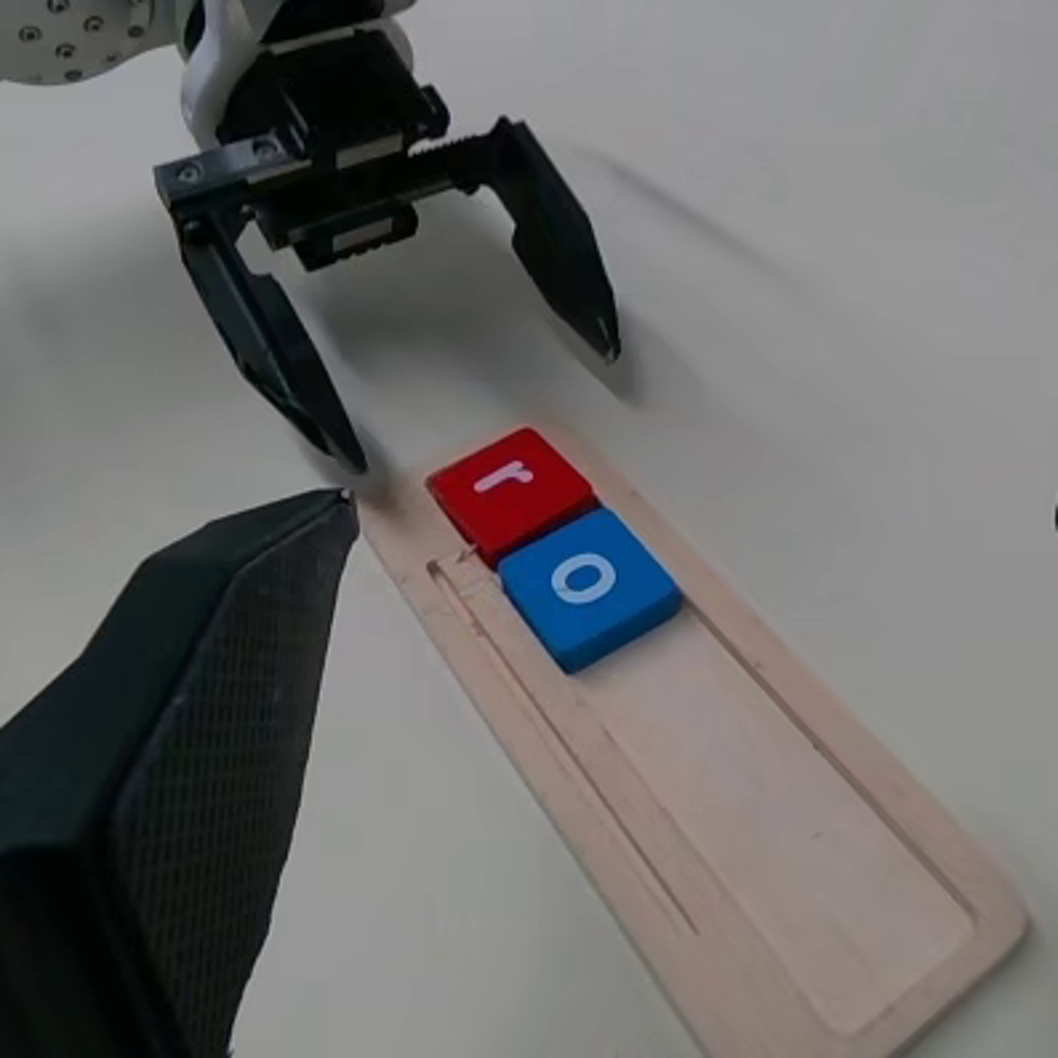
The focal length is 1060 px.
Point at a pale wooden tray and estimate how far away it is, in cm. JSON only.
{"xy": [811, 910], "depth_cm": 19.0}
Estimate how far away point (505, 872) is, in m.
0.201
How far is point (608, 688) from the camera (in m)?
0.227
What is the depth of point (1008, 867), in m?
0.192
